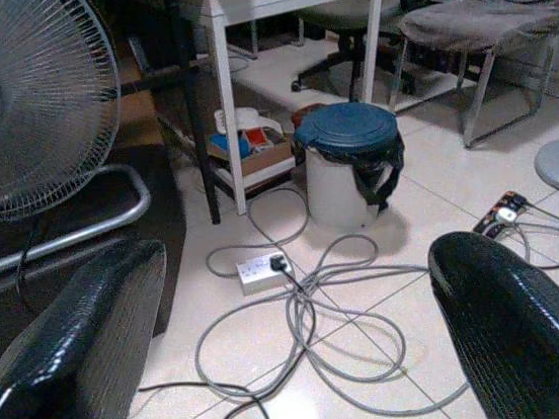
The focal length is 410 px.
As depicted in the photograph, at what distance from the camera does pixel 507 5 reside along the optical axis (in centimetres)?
146.3

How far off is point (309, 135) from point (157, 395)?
27.42 inches

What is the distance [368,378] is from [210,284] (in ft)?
1.49

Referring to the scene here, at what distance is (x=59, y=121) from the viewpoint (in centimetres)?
70.1

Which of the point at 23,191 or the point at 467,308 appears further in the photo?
the point at 23,191

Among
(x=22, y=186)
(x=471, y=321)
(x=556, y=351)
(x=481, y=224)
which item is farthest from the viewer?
(x=481, y=224)

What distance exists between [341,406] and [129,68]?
2.918ft

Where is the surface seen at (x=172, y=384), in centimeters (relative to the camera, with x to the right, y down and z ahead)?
(-23.0, 37.6, 87.6)

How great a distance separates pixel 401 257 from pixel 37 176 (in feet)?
2.88

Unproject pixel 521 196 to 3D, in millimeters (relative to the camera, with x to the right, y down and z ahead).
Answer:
(707, -37, 1235)

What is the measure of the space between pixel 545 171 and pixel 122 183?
1.26m

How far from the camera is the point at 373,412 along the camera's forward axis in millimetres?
811

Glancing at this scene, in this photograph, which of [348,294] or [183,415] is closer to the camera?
[183,415]

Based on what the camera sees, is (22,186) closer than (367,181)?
Yes

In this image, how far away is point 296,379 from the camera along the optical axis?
871 millimetres

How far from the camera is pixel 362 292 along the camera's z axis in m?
1.04

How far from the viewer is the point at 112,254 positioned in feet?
0.28

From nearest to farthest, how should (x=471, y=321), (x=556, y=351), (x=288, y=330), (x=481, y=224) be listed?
(x=556, y=351) < (x=471, y=321) < (x=288, y=330) < (x=481, y=224)

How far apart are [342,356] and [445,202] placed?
0.63 m

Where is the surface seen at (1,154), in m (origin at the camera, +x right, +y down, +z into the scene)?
(-0.467, -0.093, 0.678)

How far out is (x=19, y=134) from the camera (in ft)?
2.22

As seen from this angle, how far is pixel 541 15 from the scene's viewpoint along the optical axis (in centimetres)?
136.1

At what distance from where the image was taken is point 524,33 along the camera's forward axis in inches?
51.66
